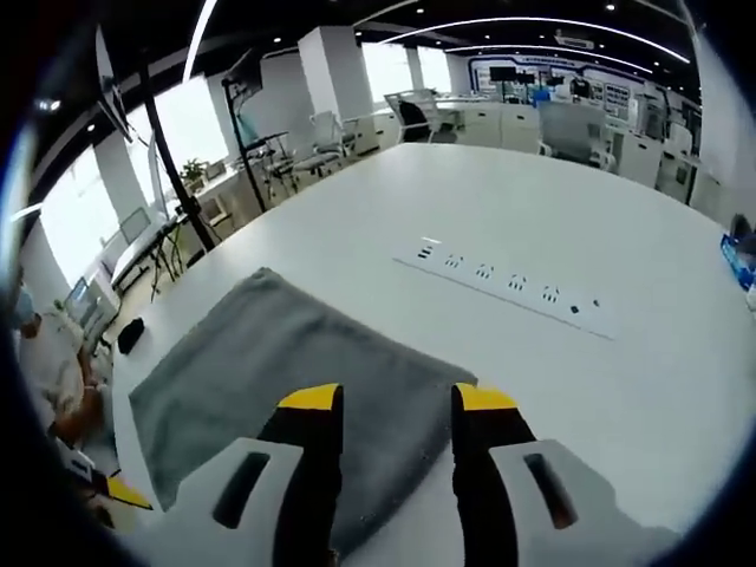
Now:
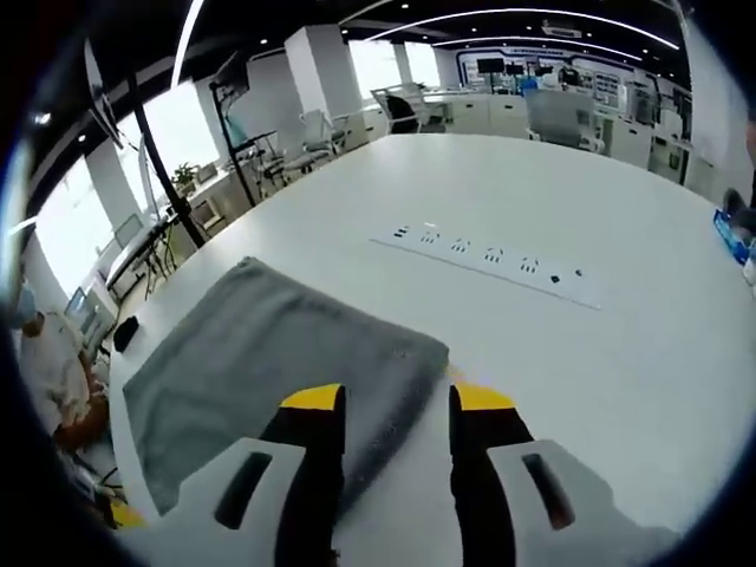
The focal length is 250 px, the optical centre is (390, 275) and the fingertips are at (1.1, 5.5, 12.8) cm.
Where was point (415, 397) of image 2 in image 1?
[441, 428]
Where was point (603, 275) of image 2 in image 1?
[613, 302]
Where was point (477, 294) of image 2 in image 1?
[500, 323]
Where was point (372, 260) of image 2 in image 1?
[394, 281]
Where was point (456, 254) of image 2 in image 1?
[480, 280]
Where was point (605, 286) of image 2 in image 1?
[616, 313]
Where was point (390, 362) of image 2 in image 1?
[417, 391]
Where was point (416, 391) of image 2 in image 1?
[441, 424]
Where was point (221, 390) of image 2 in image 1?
[237, 408]
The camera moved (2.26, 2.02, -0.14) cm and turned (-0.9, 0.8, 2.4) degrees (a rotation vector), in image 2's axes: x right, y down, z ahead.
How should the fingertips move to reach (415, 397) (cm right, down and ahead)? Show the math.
Match in image 1: (441, 428)
Lens distortion: too large to triangulate
Depth by eye ~ 16.4 cm
Right of the camera ~ 1.7 cm
Down from the camera ~ 8.8 cm
From the fingertips = (right, down, depth) - fingertips = (1.7, 8.8, 16.4) - (1.1, 5.5, 12.8) = (0.6, 3.3, 3.6) cm
Would closing now pinch that exact spot? no
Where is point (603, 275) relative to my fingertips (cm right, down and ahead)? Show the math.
Match in image 1: (613, 302)
Lens distortion: too large to triangulate
Depth by eye ~ 20.0 cm
Right of the camera ~ 23.2 cm
Down from the camera ~ 0.0 cm
From the fingertips = (right, down, depth) - fingertips = (23.2, 0.0, 20.0) - (1.1, 5.5, 12.8) = (22.1, -5.5, 7.2) cm
Would closing now pinch that exact spot? no
